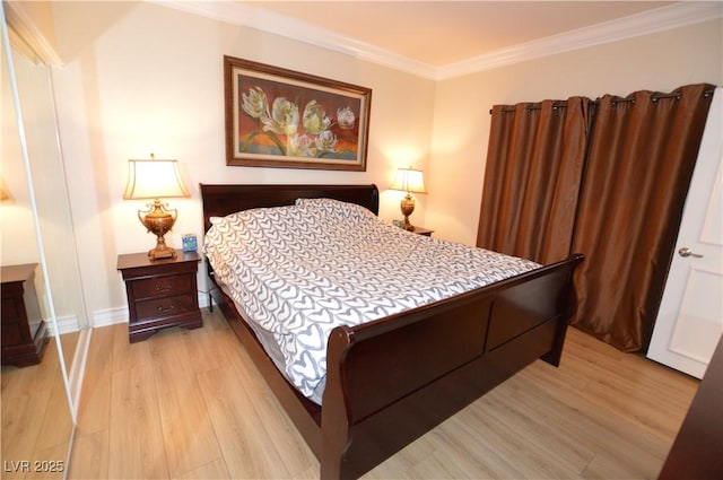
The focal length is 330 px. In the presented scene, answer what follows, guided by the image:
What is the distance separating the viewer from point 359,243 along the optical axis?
2.56 m

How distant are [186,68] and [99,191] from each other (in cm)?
112

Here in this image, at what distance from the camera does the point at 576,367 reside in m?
2.32

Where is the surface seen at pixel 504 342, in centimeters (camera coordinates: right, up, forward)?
(80, -58, 184)

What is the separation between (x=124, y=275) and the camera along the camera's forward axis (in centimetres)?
221

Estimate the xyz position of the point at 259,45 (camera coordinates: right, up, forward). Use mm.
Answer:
(-859, 1633, 2758)

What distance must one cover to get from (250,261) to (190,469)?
105 cm

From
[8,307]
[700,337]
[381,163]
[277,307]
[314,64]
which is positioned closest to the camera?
[8,307]

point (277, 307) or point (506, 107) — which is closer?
point (277, 307)

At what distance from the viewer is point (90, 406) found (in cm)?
173

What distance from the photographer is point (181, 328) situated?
8.42 feet

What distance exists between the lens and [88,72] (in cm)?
221

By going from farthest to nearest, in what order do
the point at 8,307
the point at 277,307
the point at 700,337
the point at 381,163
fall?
the point at 381,163 → the point at 700,337 → the point at 277,307 → the point at 8,307

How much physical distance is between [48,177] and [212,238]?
102 centimetres

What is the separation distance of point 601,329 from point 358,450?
2.52 meters

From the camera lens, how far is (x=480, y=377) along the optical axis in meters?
1.75

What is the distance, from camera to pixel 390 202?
4012mm

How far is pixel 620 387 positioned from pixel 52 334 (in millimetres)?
3193

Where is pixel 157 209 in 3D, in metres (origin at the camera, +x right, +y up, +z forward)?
(-1.49, 0.22, 2.40)

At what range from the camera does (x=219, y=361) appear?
7.14 feet

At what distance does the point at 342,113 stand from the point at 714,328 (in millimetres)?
3340

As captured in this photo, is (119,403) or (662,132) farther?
(662,132)

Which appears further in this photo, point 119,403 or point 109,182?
point 109,182
